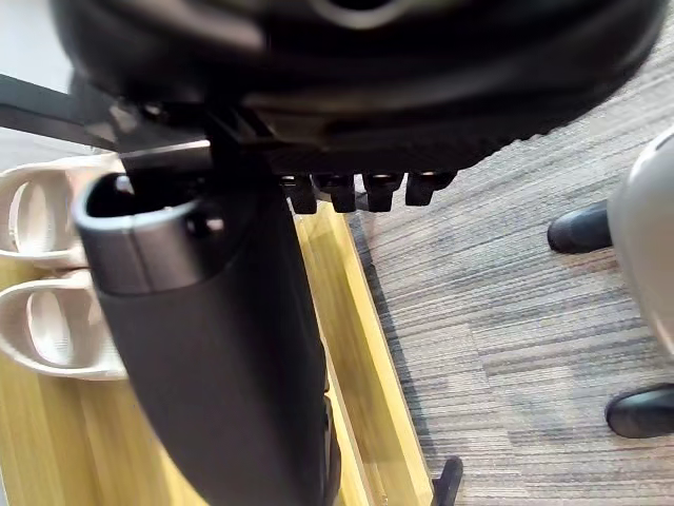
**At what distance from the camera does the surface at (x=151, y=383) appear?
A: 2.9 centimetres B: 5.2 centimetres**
B

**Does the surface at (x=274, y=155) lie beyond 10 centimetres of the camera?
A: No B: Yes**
A

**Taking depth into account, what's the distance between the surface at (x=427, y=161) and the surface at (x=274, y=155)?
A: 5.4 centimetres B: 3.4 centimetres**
B

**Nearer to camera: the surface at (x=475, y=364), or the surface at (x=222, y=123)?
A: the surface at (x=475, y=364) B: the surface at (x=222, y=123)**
B

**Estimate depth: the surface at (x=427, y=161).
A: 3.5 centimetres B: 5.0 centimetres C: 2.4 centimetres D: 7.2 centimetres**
D

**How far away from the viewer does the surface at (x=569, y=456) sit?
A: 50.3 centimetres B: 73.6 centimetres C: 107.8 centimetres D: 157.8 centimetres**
A

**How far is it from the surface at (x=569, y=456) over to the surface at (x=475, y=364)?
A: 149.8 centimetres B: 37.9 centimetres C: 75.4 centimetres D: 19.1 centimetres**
D

